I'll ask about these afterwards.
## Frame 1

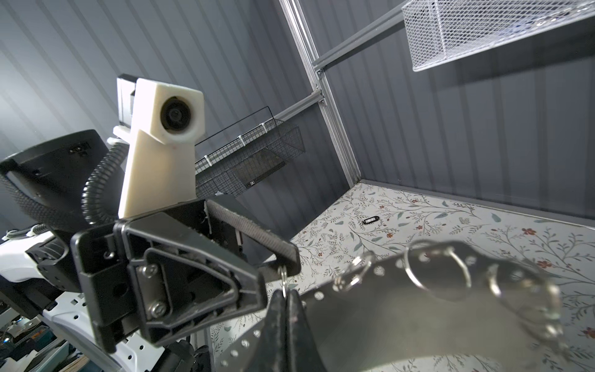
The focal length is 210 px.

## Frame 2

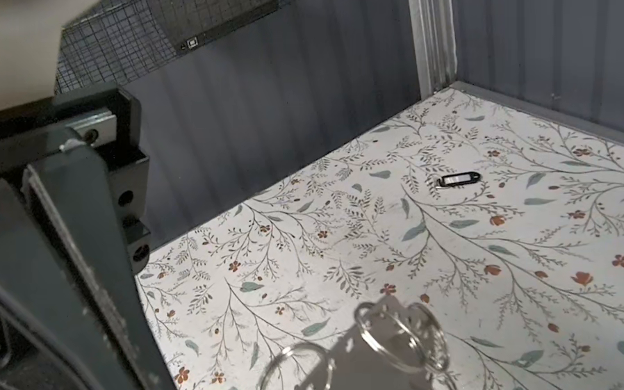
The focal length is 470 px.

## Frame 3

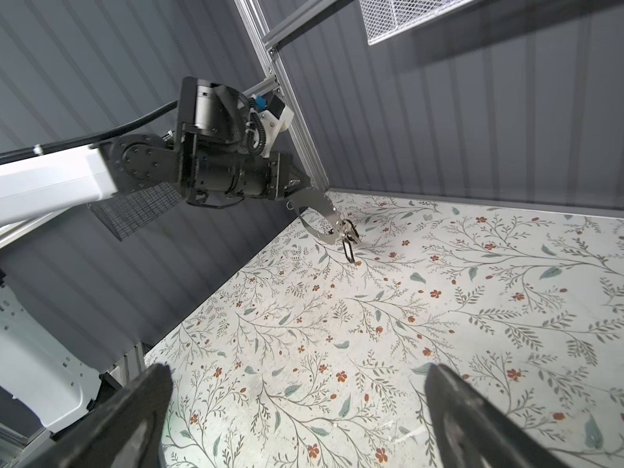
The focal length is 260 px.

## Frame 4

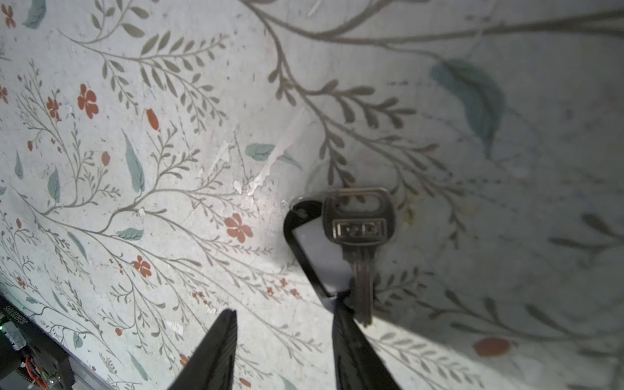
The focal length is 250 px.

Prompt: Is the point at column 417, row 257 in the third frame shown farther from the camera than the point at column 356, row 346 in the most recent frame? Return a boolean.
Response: True

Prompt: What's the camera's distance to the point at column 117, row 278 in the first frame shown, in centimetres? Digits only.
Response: 11.7

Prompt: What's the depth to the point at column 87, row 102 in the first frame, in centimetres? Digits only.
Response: 54.0

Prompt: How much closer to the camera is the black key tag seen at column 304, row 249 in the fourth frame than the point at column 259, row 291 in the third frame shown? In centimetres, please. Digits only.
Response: 55.3

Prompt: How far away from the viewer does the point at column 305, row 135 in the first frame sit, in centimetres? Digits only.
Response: 82.7

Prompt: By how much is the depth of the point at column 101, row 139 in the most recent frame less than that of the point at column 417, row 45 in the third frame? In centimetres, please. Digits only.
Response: 38.5

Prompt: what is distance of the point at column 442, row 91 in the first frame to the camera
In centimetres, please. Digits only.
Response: 49.2

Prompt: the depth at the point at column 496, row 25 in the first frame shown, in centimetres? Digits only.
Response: 29.0

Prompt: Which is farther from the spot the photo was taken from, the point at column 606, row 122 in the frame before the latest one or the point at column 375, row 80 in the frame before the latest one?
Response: point at column 375, row 80 in the frame before the latest one

